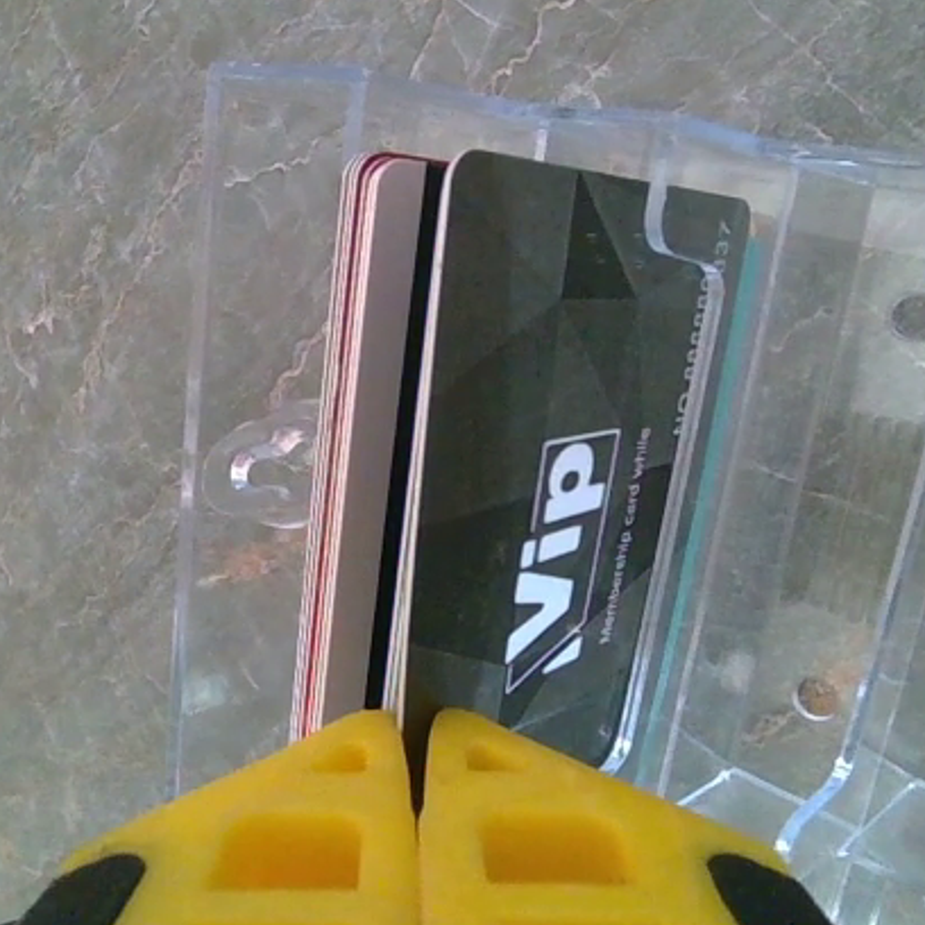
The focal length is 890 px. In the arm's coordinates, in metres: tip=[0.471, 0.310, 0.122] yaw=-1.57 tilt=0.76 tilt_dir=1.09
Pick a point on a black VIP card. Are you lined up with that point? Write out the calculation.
Black VIP card: pixel (567, 348)
Spot straight below the gripper: (559, 681)
Offset right in the picture ≈ 0.009 m
Offset up in the picture ≈ 0.044 m
Picture right, in the arm's axes = (cos(yaw), sin(yaw)) = (cos(-1.57), sin(-1.57)) = (0.001, -1.000)
Picture up, in the arm's axes = (-sin(yaw), cos(yaw)) = (1.000, 0.001)
Move = offset right × picture right + offset up × picture up = 0.009 × (0.001, -1.000) + 0.044 × (1.000, 0.001) = (0.044, -0.009) m
New position = tip + move = (0.471, 0.310) + (0.044, -0.009) = (0.515, 0.301) m
Distance to move = √(0.044² + (-0.009)²) = 0.045 m
Lined up (within 0.02 m)? 0.045 ≥ 0.02, so no
